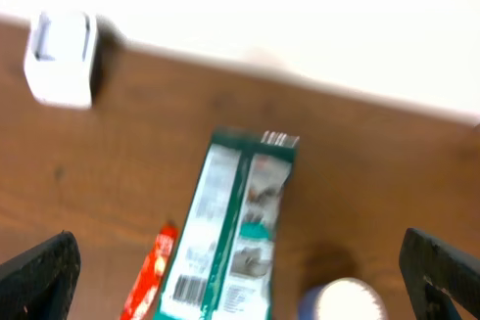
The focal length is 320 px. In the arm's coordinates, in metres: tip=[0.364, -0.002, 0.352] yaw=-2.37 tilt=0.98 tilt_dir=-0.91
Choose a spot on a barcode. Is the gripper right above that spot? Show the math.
Barcode: pixel (188, 295)
Spot straight below the gripper: (185, 316)
Offset right in the image ~ 0.001 m
Offset up in the image ~ 0.021 m
Image right, in the arm's axes = (cos(yaw), sin(yaw)) = (cos(-2.37), sin(-2.37)) = (-0.717, -0.697)
Image up, in the arm's axes = (-sin(yaw), cos(yaw)) = (0.697, -0.717)
Move = offset right * image right + offset up * image up = 0.001 * (-0.717, -0.697) + 0.021 * (0.697, -0.717) = (0.014, -0.016) m
Goal = tip + move = (0.364, -0.002) + (0.014, -0.016) = (0.378, -0.018) m
Length of the move = sqrt(0.014**2 + (-0.016)**2) = 0.021 m
Lined up (within 0.02 m)? 0.021 >= 0.02, so no
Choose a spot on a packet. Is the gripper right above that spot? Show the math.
Packet: pixel (218, 282)
Spot straight below the gripper: (185, 316)
Offset right in the image ~ 0.037 m
Offset up in the image ~ 0.037 m
Image right, in the arm's axes = (cos(yaw), sin(yaw)) = (cos(-2.37), sin(-2.37)) = (-0.717, -0.697)
Image up, in the arm's axes = (-sin(yaw), cos(yaw)) = (0.697, -0.717)
Move = offset right * image right + offset up * image up = 0.037 * (-0.717, -0.697) + 0.037 * (0.697, -0.717) = (-0.001, -0.052) m
Goal = tip + move = (0.364, -0.002) + (-0.001, -0.052) = (0.363, -0.054) m
Length of the move = sqrt((-0.001)**2 + (-0.052)**2) = 0.052 m
Lined up (within 0.02 m)? 0.052 >= 0.02, so no
